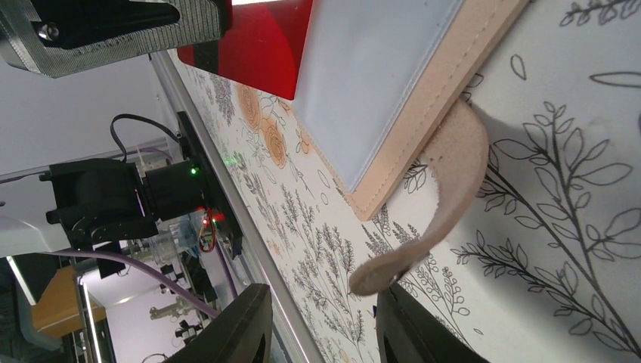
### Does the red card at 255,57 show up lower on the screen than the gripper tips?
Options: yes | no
no

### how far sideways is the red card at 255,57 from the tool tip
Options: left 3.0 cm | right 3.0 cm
left 3.0 cm

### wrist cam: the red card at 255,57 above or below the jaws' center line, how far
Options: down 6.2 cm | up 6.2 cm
up 6.2 cm

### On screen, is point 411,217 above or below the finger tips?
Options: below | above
above

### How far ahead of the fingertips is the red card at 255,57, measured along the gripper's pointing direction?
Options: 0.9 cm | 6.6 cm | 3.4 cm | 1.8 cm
6.6 cm

